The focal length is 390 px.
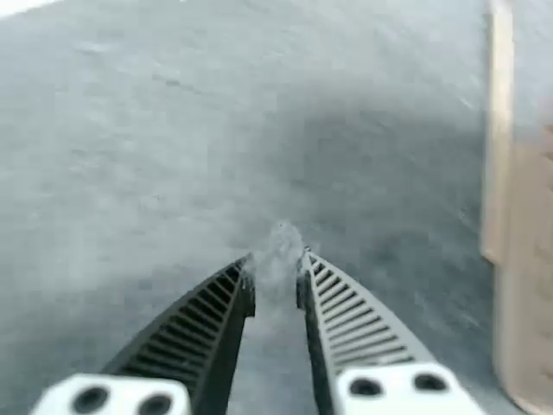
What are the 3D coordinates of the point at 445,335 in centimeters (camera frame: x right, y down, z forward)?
(8.1, 6.2, 18.9)

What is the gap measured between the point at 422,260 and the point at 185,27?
0.238 metres

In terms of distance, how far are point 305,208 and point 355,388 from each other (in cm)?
15.0

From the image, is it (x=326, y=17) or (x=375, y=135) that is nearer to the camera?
(x=375, y=135)

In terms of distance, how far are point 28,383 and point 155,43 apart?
9.19 inches

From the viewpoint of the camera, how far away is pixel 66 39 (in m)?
0.302

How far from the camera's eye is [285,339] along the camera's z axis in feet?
0.636

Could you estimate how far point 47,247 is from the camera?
227 millimetres

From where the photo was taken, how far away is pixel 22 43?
30.5cm

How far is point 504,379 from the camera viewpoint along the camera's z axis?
17.9 cm

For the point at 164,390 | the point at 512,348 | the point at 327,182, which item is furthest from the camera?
the point at 327,182

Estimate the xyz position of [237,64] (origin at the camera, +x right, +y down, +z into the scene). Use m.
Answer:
(-0.028, -0.100, 0.276)

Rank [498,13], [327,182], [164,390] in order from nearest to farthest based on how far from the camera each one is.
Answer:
[164,390] < [327,182] < [498,13]

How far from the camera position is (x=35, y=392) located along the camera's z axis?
19.3cm

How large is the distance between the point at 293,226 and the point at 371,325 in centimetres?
12.7

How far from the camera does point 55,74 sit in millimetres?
287

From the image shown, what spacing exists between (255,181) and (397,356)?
16.2cm

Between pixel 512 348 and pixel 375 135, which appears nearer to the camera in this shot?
pixel 512 348

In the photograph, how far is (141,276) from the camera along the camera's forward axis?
0.704ft

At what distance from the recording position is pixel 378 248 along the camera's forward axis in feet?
0.689

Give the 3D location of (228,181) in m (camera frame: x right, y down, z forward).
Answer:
(-0.029, -0.015, 0.235)

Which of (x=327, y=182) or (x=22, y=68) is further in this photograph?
(x=22, y=68)

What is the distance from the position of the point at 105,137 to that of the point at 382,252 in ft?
0.622
